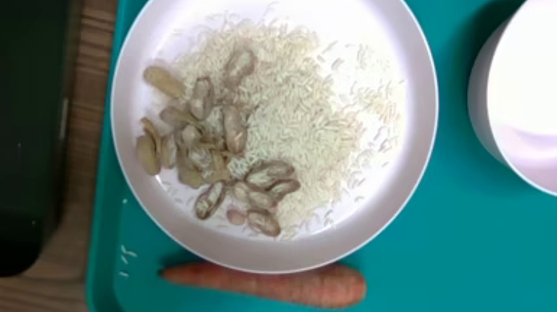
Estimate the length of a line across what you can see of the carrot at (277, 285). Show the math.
Real span ≈ 11.7 cm
Edges: (177, 283), (365, 287)
Apparent span = √((365 − 177)² + (287 − 283)²) = 188 px
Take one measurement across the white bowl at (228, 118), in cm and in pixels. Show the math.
Real span ≈ 18.6 cm
Edges: (112, 118), (436, 118)
Apparent span = 436 − 112 = 324 px
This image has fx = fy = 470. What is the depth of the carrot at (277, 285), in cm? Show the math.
Distance from the camera = focal length × real span / apparent span = 470 × 11.7 / 188 = 29.2 cm
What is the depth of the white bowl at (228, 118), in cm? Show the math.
Distance from the camera = focal length × real span / apparent span = 470 × 18.6 / 324 = 27.0 cm
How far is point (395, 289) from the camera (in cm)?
31.4
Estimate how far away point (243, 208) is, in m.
0.292
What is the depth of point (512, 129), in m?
0.287
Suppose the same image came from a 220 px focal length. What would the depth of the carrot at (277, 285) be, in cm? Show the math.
Distance from the camera = focal length × real span / apparent span = 220 × 11.7 / 188 = 13.7 cm
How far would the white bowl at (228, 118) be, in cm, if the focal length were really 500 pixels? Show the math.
Distance from the camera = focal length × real span / apparent span = 500 × 18.6 / 324 = 28.7 cm
